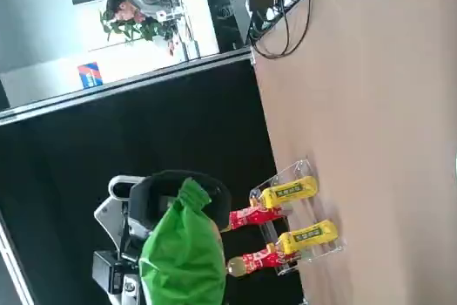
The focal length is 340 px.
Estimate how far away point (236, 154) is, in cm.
139.2
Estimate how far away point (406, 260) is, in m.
0.73
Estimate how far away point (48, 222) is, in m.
1.34
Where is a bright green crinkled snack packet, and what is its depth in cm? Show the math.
Position in the image: (182, 258)
Edge pixels: (146, 299), (224, 288)
Apparent span = √((224 - 146)² + (299 - 288)²) = 79 px
Real span ≈ 2.8 cm
Depth = focal length × real span / apparent span = 340 × 2.8 / 79 = 12.1 cm
